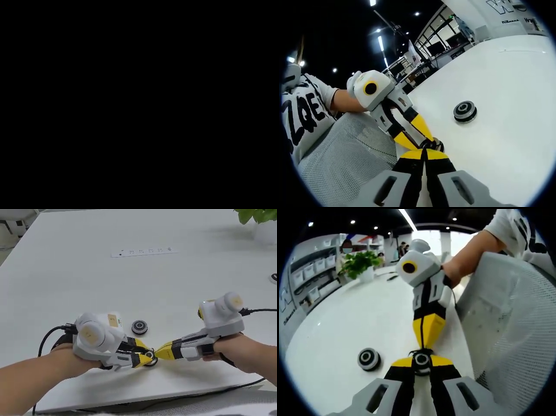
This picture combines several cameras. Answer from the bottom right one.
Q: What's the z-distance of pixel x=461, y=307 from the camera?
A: 25cm
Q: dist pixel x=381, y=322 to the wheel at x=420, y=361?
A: 15cm
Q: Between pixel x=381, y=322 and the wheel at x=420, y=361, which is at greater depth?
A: pixel x=381, y=322
